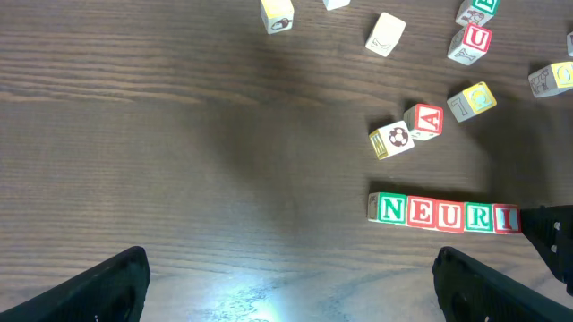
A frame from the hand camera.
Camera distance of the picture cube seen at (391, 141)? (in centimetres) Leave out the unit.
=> 29.8
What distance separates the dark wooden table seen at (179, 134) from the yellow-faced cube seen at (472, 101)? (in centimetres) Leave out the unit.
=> 31.9
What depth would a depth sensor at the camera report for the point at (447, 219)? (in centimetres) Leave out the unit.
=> 28.9
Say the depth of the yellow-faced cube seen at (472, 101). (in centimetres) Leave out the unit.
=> 31.2
